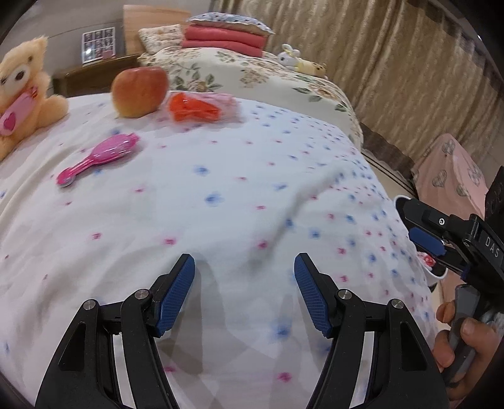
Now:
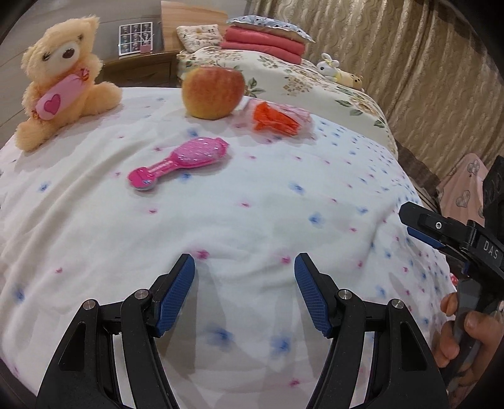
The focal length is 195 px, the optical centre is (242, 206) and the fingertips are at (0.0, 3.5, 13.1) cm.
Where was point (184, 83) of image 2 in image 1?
[112, 87]
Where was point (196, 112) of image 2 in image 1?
[123, 113]
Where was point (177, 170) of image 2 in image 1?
[92, 167]
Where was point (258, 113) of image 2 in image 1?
[174, 104]
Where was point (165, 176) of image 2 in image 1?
[82, 172]
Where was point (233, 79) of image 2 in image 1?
[152, 76]
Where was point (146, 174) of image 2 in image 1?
[68, 173]
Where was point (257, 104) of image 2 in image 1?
[174, 95]
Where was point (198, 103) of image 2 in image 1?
[123, 104]
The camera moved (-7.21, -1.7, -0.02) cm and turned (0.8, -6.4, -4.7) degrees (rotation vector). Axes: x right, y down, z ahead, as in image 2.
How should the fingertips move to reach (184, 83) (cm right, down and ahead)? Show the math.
Same point in image 1: (112, 87)
Lens distortion: too large to triangulate
Estimated depth ≈ 21.4 cm
Right of the camera ≈ -7.8 cm
Down from the camera ≈ -16.6 cm
Offset = (right, down, depth) - fingertips = (-7.8, -16.6, 21.4) - (0.0, 3.5, 13.1) = (-7.8, -20.1, 8.3) cm
Would closing now pinch that exact spot? no
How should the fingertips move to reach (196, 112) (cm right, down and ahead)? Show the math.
Same point in image 1: (123, 113)
Lens distortion: too large to triangulate
Estimated depth ≈ 23.9 cm
Right of the camera ≈ -6.3 cm
Down from the camera ≈ -12.9 cm
Offset = (right, down, depth) - fingertips = (-6.3, -12.9, 23.9) - (0.0, 3.5, 13.1) = (-6.3, -16.4, 10.8) cm
Would closing now pinch that exact spot? no
